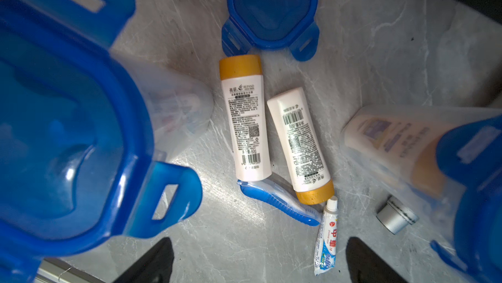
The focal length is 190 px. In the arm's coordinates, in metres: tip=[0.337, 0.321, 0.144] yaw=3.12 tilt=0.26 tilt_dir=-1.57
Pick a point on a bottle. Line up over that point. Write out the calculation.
Bottle: at (246, 123)
Going straight down, the gripper lands at: (261, 172)
Gap right in the picture ≈ -0.015 m
Gap up in the picture ≈ 0.049 m
Picture right, in the arm's axes = (cos(yaw), sin(yaw)) = (cos(3.12), sin(3.12)) = (-1.000, 0.022)
Picture up, in the arm's axes = (-sin(yaw), cos(yaw)) = (-0.022, -1.000)
Move = gap right × picture right + gap up × picture up = -0.015 × (-1.000, 0.022) + 0.049 × (-0.022, -1.000) = (0.014, -0.049) m
New position = tip + move = (0.337, 0.321) + (0.014, -0.049) = (0.351, 0.272) m
Length of the move = √(0.014² + (-0.049)²) = 0.051 m
Lined up before moving (within 0.02 m)? 0.051 ≥ 0.02, so no
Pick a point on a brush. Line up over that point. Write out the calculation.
Brush: at (278, 202)
Going straight down, the gripper lands at: (261, 172)
Gap right in the picture ≈ 0.020 m
Gap up in the picture ≈ -0.039 m
Picture right, in the arm's axes = (cos(yaw), sin(yaw)) = (cos(3.12), sin(3.12)) = (-1.000, 0.022)
Picture up, in the arm's axes = (-sin(yaw), cos(yaw)) = (-0.022, -1.000)
Move = gap right × picture right + gap up × picture up = 0.020 × (-1.000, 0.022) + (-0.039) × (-0.022, -1.000) = (-0.019, 0.039) m
New position = tip + move = (0.337, 0.321) + (-0.019, 0.039) = (0.318, 0.360) m
Length of the move = √((-0.019)² + 0.039²) = 0.043 m
Lined up before moving (within 0.02 m)? 0.043 ≥ 0.02, so no
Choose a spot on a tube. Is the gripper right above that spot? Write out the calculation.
Tube: at (326, 237)
Going straight down, the gripper lands at: (261, 172)
Gap right in the picture ≈ 0.080 m
Gap up in the picture ≈ -0.081 m
Picture right, in the arm's axes = (cos(yaw), sin(yaw)) = (cos(3.12), sin(3.12)) = (-1.000, 0.022)
Picture up, in the arm's axes = (-sin(yaw), cos(yaw)) = (-0.022, -1.000)
Move = gap right × picture right + gap up × picture up = 0.080 × (-1.000, 0.022) + (-0.081) × (-0.022, -1.000) = (-0.078, 0.083) m
New position = tip + move = (0.337, 0.321) + (-0.078, 0.083) = (0.259, 0.404) m
Length of the move = √((-0.078)² + 0.083²) = 0.114 m
Lined up (within 0.02 m)? 0.114 ≥ 0.02, so no
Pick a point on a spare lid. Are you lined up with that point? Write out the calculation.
Spare lid: at (270, 11)
Going straight down, the gripper lands at: (261, 172)
Gap right in the picture ≈ 0.007 m
Gap up in the picture ≈ 0.148 m
Picture right, in the arm's axes = (cos(yaw), sin(yaw)) = (cos(3.12), sin(3.12)) = (-1.000, 0.022)
Picture up, in the arm's axes = (-sin(yaw), cos(yaw)) = (-0.022, -1.000)
Move = gap right × picture right + gap up × picture up = 0.007 × (-1.000, 0.022) + 0.148 × (-0.022, -1.000) = (-0.010, -0.148) m
New position = tip + move = (0.337, 0.321) + (-0.010, -0.148) = (0.327, 0.173) m
Length of the move = √((-0.010)² + (-0.148)²) = 0.148 m
Lined up (within 0.02 m)? 0.148 ≥ 0.02, so no
